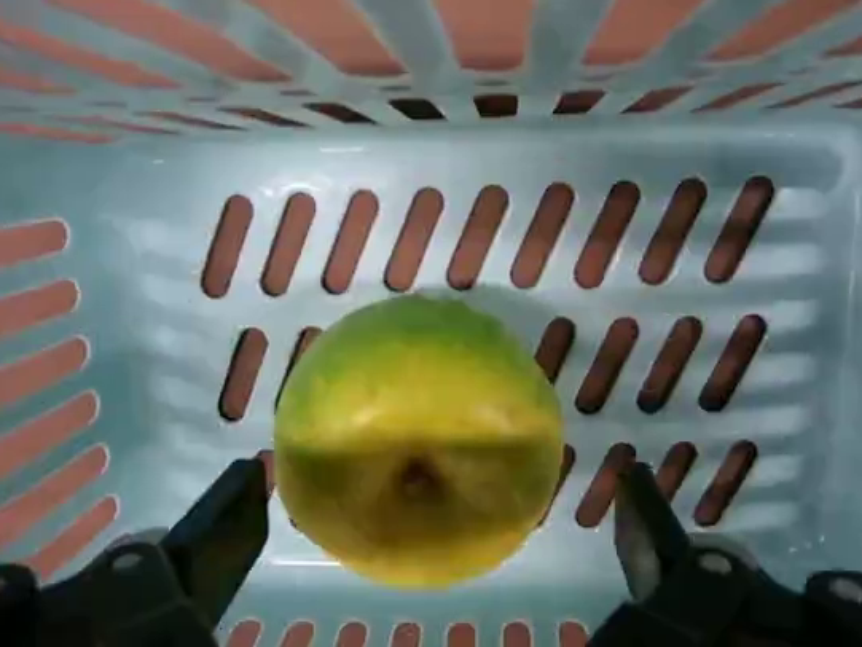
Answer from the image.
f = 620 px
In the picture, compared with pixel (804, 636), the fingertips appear higher.
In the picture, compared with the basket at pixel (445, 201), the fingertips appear lower.
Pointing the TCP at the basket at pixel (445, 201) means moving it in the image up.
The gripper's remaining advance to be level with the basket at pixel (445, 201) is 6 cm.
